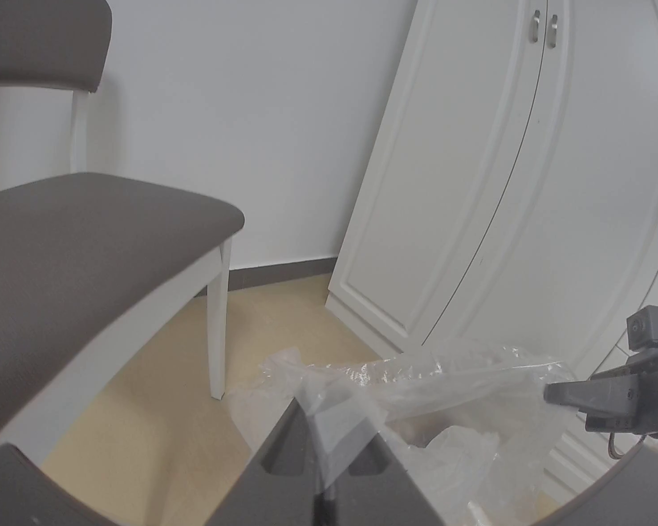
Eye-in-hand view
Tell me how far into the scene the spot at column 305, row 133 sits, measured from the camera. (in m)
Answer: 0.714m
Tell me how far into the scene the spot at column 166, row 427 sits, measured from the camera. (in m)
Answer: 0.350m
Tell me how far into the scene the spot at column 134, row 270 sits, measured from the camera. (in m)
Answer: 0.126m
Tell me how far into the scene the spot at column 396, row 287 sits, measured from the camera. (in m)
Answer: 0.676m
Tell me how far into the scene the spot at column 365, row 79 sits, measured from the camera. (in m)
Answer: 0.725m
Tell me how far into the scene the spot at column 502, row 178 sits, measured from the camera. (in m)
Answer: 0.432m
